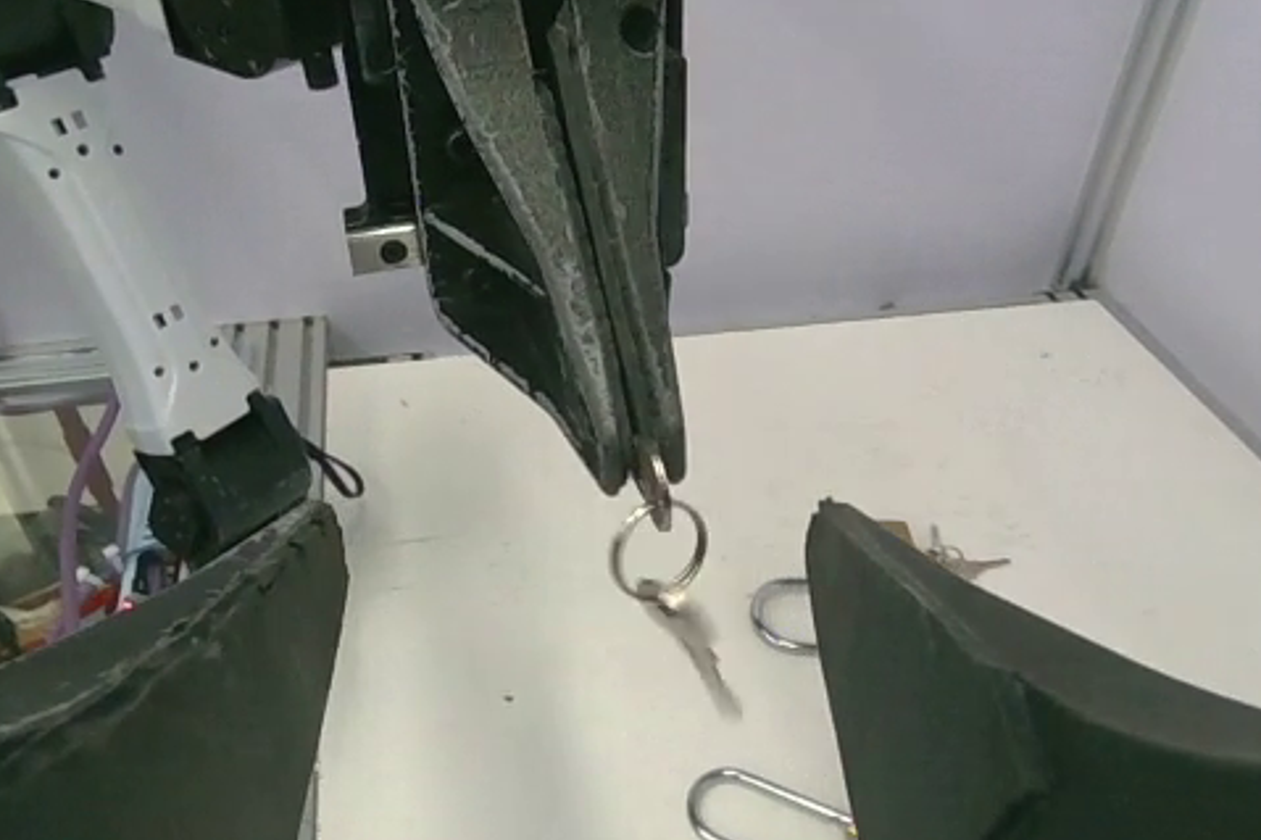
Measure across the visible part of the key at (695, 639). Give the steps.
True size ≈ 9.5 cm
Edge pixels: (654, 582), (739, 700)
Size in the image = sqrt((739 - 654)^2 + (700 - 582)^2) = 145 px
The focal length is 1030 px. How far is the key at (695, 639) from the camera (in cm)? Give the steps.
Depth = focal length * true size / size in the image = 1030 * 9.5 / 145 = 67.5 cm
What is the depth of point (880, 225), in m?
0.96
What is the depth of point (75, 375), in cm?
83.7
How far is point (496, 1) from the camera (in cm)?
17.9
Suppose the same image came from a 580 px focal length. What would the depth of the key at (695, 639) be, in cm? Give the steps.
Depth = focal length * true size / size in the image = 580 * 9.5 / 145 = 38.0 cm
